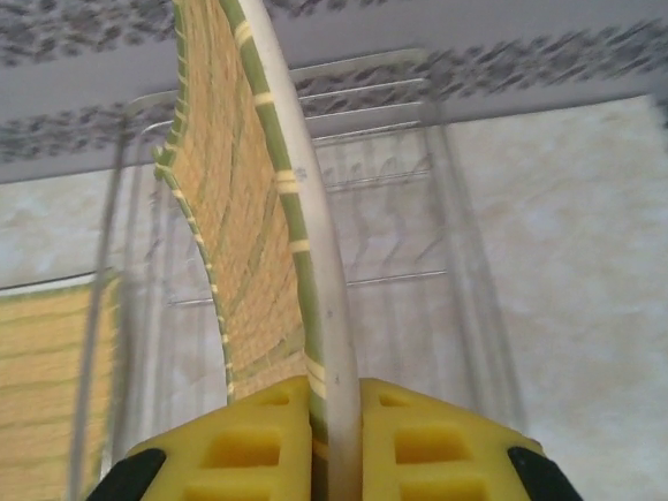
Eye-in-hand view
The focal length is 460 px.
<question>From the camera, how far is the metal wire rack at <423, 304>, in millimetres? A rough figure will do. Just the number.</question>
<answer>435</answer>
